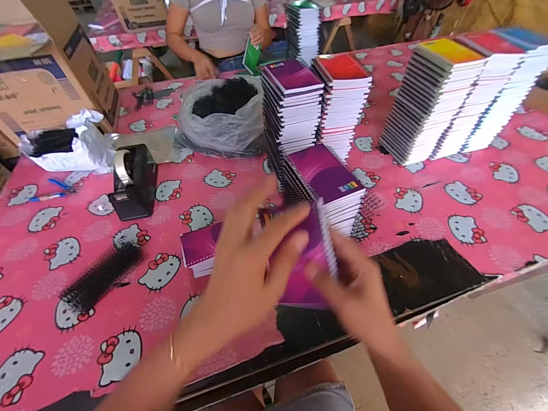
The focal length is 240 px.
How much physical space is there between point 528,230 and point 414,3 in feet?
7.403

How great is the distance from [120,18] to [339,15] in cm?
174.6

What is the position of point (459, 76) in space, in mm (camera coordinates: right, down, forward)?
(406, -283, 521)

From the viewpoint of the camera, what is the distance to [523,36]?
1.870 ft

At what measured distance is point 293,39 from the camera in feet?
3.410

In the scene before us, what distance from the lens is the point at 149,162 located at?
2.271 ft

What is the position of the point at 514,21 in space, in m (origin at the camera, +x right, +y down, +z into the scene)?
(1.542, -1.175, 1.521)

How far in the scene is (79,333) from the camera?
0.460 m

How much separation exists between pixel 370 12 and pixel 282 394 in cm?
285.4

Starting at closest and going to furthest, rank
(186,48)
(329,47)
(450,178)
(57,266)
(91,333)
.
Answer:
(91,333) < (57,266) < (450,178) < (186,48) < (329,47)

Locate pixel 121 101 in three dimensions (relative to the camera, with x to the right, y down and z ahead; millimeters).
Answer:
(-657, -451, 1027)

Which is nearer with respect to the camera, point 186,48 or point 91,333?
point 91,333

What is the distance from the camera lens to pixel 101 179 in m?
0.738

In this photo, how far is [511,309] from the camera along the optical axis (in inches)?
51.56

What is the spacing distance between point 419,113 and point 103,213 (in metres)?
0.878

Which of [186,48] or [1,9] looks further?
[186,48]

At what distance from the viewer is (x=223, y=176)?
72.0 centimetres

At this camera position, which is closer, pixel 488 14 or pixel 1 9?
pixel 1 9

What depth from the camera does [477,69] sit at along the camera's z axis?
52.5cm

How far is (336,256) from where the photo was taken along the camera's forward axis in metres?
0.272

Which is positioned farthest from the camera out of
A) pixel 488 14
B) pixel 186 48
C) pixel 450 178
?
pixel 488 14

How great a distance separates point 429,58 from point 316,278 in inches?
23.42

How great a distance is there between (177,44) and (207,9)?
207mm
